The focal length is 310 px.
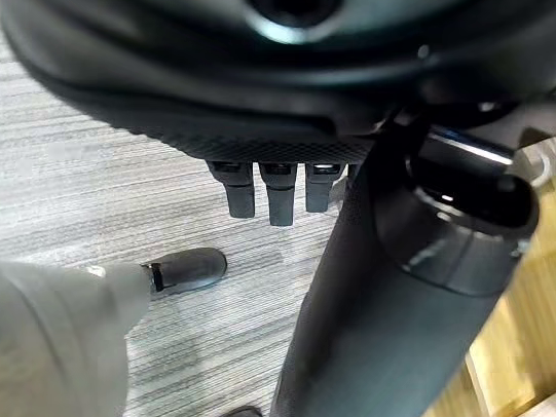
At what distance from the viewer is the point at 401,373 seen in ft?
0.19

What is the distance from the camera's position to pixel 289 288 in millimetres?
582

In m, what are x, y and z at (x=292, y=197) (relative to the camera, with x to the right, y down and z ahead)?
(0.008, -0.005, 0.161)

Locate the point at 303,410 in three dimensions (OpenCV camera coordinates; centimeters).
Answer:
(0.6, 4.9, 7.3)

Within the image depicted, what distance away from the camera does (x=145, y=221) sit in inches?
22.02

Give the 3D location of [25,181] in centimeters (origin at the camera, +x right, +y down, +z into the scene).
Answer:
(-40.4, -4.3, 54.9)

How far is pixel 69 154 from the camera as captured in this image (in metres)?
0.56

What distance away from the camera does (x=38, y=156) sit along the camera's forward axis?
55.6 centimetres

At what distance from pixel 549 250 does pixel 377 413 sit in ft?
1.38

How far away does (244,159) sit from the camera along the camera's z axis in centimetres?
8.7

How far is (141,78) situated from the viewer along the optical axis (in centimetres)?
5.3

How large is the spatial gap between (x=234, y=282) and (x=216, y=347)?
11.5 centimetres

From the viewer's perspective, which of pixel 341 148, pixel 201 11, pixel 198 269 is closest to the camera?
pixel 201 11

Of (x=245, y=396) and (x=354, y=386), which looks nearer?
(x=354, y=386)

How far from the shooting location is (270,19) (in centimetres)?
4.6

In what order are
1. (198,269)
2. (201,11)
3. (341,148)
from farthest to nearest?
(198,269), (341,148), (201,11)

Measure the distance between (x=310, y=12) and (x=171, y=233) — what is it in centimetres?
55.5

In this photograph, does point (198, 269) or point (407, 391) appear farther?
point (198, 269)

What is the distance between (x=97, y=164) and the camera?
56.3 cm

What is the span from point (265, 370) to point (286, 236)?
0.24 metres

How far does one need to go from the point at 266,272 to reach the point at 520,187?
1.781 ft

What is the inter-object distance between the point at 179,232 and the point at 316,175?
0.48m
